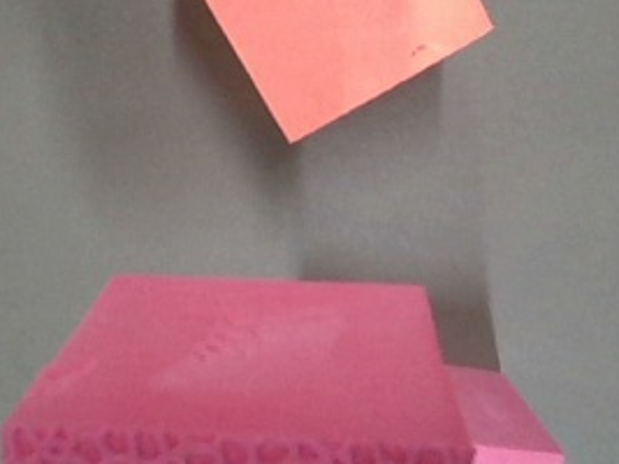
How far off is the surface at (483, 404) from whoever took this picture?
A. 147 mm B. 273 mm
B. 273 mm
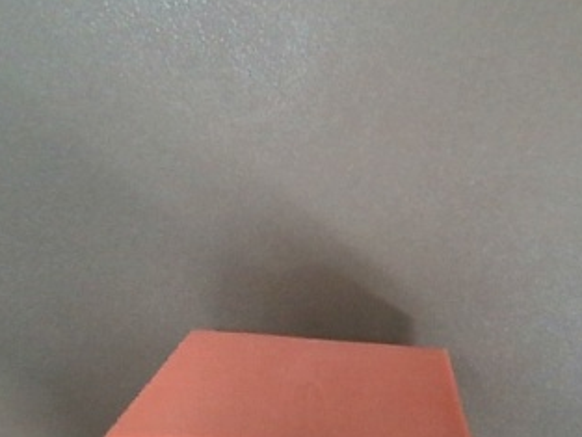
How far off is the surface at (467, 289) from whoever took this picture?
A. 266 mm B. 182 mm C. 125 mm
B. 182 mm
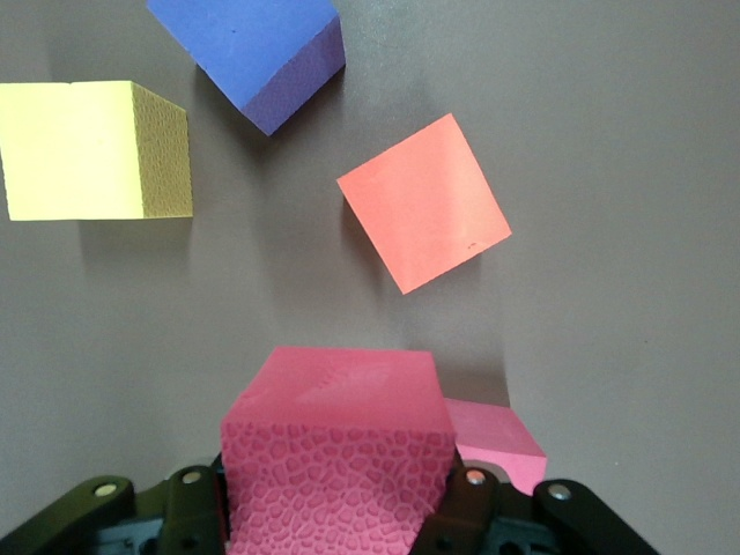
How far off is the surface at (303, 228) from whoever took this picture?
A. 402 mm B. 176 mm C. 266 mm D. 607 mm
C. 266 mm
